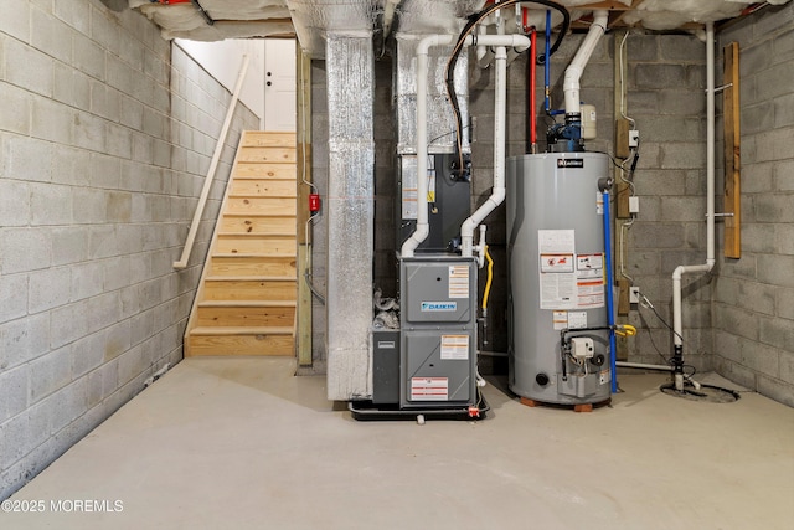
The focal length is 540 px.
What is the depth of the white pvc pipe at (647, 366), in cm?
345.9
